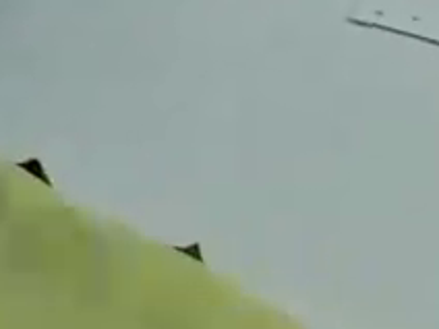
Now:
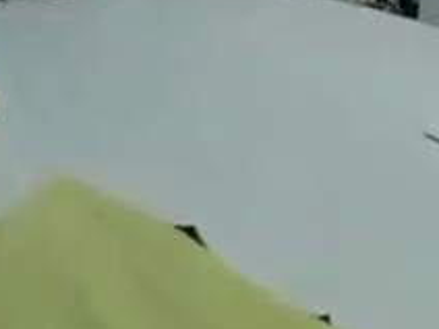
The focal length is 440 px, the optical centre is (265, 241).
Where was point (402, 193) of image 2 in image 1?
[314, 79]
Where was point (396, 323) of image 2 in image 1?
[302, 243]
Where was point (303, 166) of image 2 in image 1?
[185, 70]
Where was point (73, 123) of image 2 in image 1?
out of view
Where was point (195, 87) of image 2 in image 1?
[79, 21]
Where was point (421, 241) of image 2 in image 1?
[340, 129]
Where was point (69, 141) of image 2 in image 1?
out of view
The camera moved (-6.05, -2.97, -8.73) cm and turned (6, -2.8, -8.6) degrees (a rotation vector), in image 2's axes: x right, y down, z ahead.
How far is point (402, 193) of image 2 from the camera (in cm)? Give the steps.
Same point in image 1: (314, 79)
Lens distortion: too large to triangulate
Depth by eye ≈ 37.4 cm
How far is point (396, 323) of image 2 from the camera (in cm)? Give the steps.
Same point in image 1: (302, 243)
Lens distortion: too large to triangulate
Depth by eye ≈ 26.5 cm
